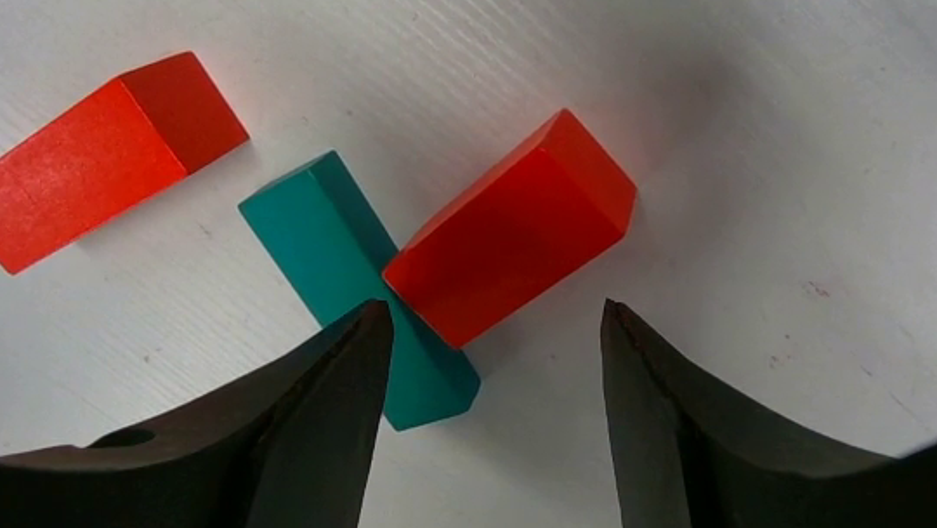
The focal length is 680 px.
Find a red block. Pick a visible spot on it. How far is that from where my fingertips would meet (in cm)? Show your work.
Where the fingertips would meet: pixel (495, 317), depth ≈ 14.9 cm
Red block: pixel (155, 122), depth ≈ 14.7 cm
Ahead = object depth - fingertip depth = 14.7 - 14.9 = -0.2 cm
Right of the fingertips ≈ -7.4 cm
Down from the fingertips ≈ -4.2 cm
Distance = √(ahead² + right² + down²) = √((-0.2)² + (-7.4)² + (-4.2)²) = 8.5 cm
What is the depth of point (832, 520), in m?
0.047
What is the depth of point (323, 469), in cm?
10.2
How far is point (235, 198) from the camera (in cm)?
18.1
